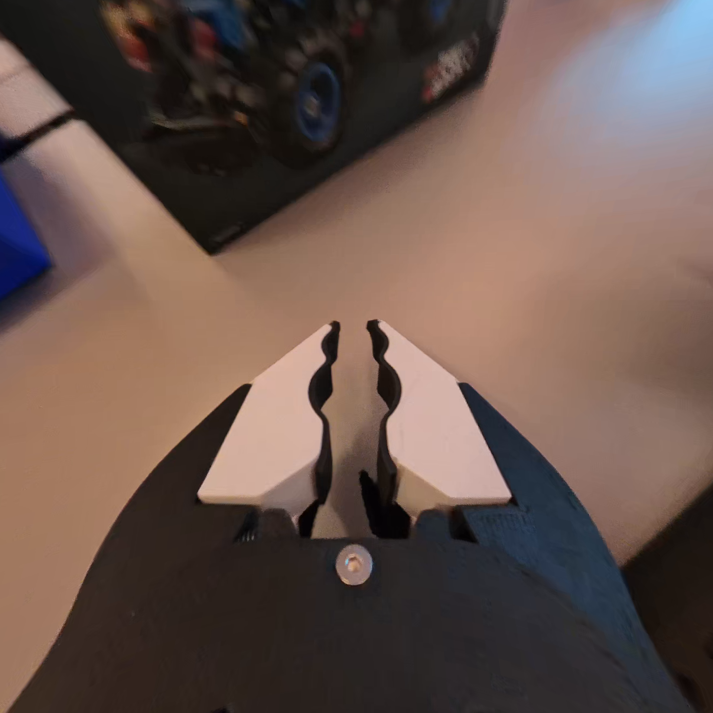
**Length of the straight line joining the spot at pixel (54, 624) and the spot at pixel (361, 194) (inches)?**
Roughly 12.5 inches.

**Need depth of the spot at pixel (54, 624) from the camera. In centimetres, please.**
Roughly 16.0 centimetres.

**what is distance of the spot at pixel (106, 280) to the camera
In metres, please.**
Roughly 0.220 metres.

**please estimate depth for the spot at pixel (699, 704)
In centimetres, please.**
Roughly 11.6 centimetres.

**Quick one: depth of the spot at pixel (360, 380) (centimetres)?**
Roughly 18.3 centimetres.

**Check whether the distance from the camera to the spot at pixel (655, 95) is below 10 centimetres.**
No.

